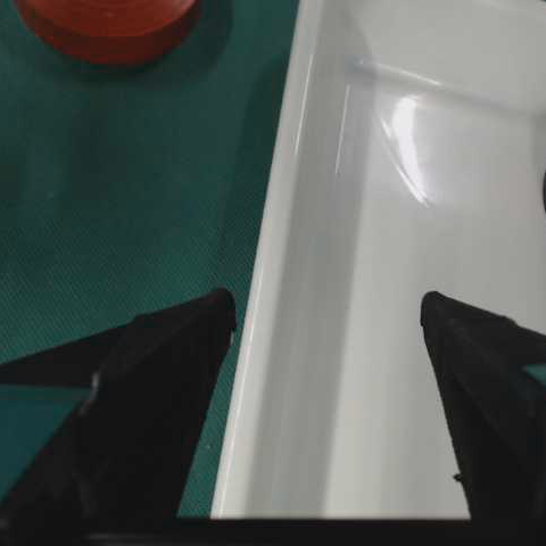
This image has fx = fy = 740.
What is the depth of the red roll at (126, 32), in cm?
27.4
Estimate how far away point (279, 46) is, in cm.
30.8
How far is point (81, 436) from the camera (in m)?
0.087
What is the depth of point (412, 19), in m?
0.295
